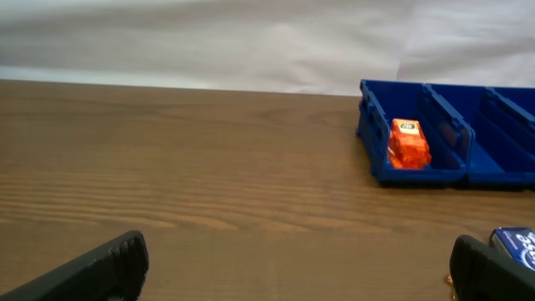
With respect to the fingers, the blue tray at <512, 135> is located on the right.
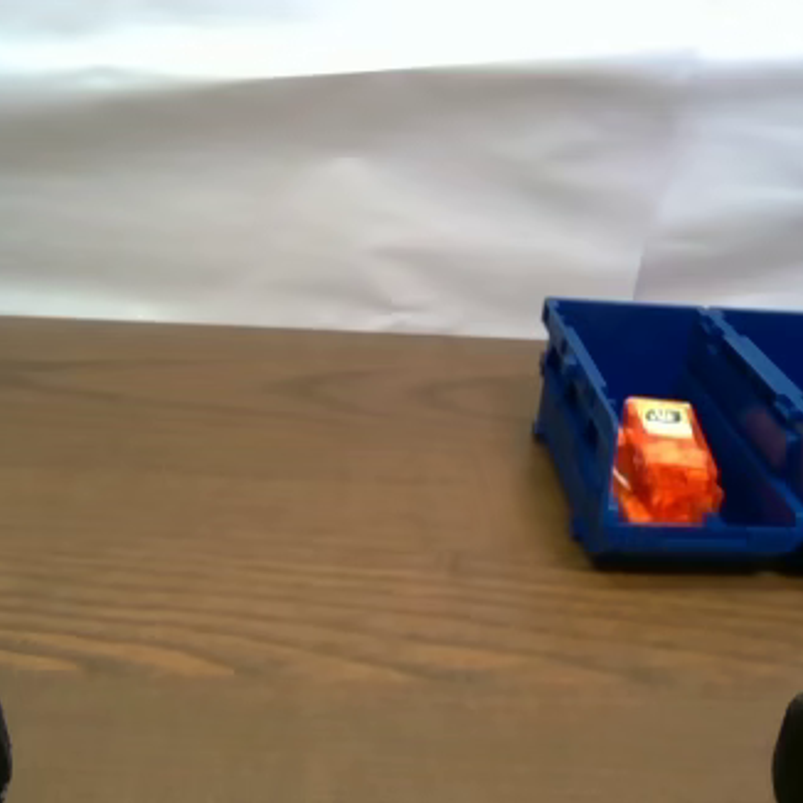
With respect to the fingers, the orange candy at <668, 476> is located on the right.
